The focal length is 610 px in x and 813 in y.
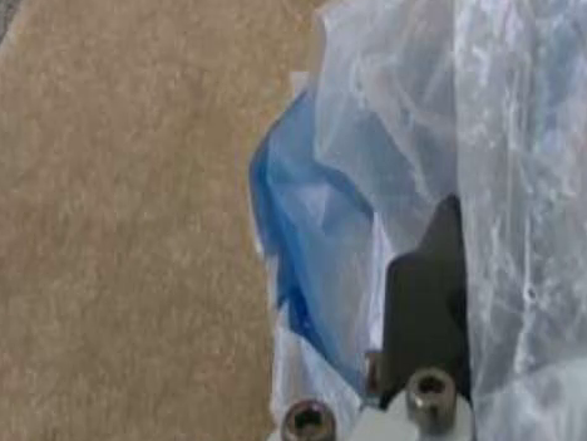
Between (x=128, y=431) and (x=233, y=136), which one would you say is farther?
(x=233, y=136)

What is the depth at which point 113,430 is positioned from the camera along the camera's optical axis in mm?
421

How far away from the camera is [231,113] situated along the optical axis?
52.2 cm

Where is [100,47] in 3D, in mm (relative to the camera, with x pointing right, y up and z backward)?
(-150, 104, -534)

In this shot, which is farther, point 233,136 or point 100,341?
point 233,136

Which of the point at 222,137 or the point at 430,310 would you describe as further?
the point at 222,137

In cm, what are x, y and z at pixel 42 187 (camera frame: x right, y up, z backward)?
(-17.6, 1.7, -48.1)

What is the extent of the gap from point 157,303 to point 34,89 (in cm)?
16.4

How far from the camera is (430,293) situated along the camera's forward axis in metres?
0.12

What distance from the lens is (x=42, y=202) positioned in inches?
18.78

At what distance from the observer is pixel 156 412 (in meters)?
0.43

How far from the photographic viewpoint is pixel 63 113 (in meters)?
0.51

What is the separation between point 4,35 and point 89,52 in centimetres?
6.2

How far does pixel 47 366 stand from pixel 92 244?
0.07m

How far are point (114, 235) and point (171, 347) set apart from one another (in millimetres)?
77

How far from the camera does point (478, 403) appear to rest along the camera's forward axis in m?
0.10

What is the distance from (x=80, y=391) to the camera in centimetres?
42.8

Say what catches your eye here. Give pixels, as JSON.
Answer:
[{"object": "crinkled plastic liner", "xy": [553, 143]}]
